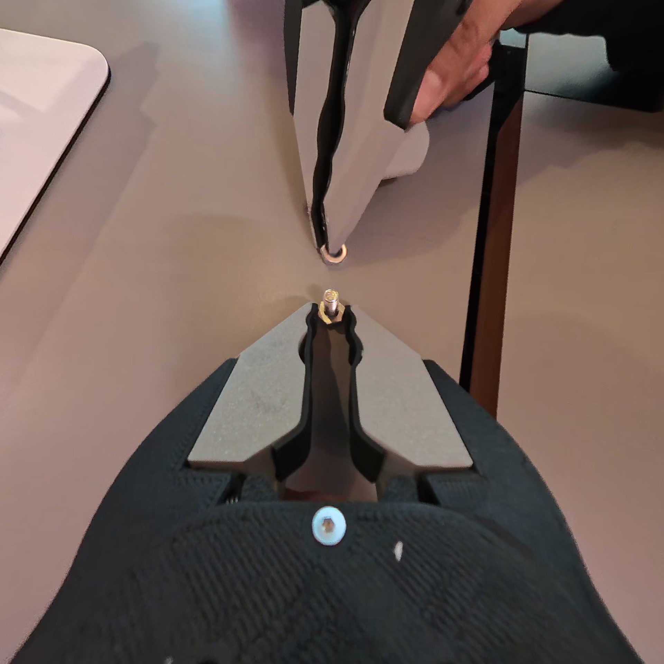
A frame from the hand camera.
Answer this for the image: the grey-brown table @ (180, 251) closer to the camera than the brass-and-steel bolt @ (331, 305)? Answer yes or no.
no

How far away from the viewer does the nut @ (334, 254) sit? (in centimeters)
It's about 16.0cm away.

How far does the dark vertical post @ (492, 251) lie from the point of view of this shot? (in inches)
Roughly 6.7in from the viewpoint.

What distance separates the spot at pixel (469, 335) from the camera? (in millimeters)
Depth: 159mm.

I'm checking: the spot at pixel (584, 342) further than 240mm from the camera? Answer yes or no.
no

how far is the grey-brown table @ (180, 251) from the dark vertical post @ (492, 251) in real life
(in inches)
They're about 7.4in apart.

